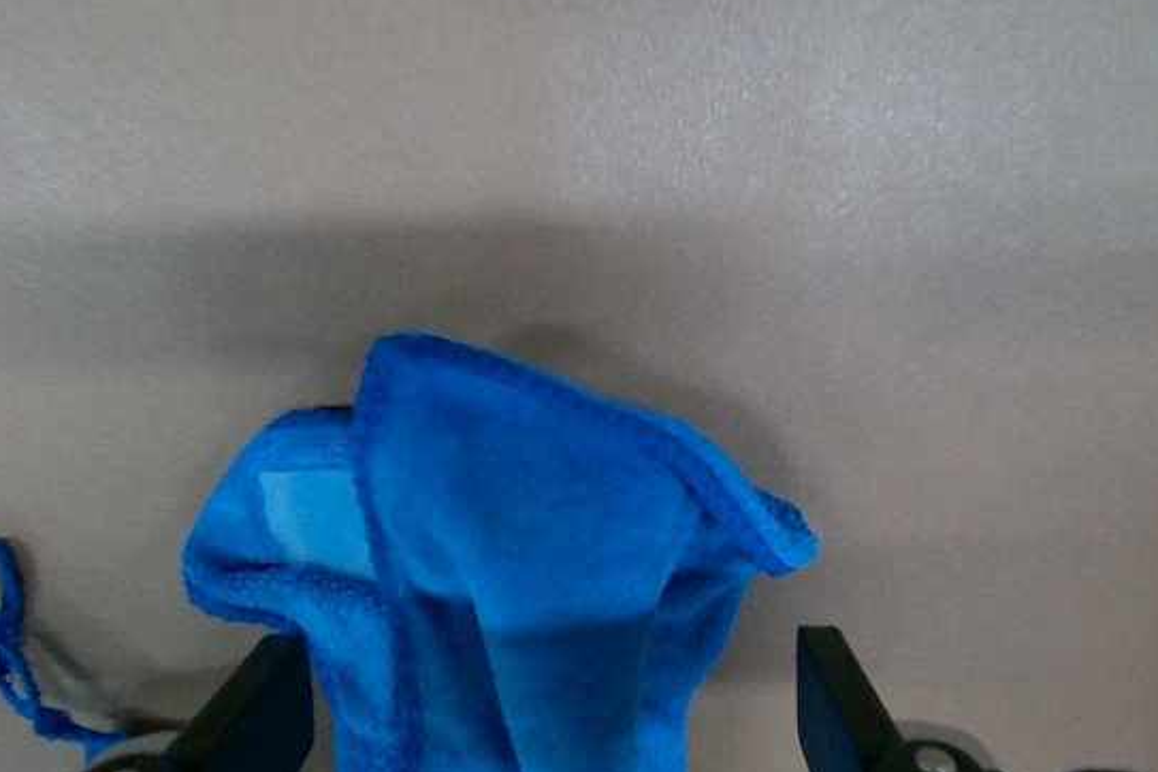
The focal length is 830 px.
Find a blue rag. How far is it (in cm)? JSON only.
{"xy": [510, 559], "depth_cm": 14.5}
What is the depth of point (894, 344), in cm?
17.5
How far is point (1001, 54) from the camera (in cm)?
16.4
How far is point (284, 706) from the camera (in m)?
0.137
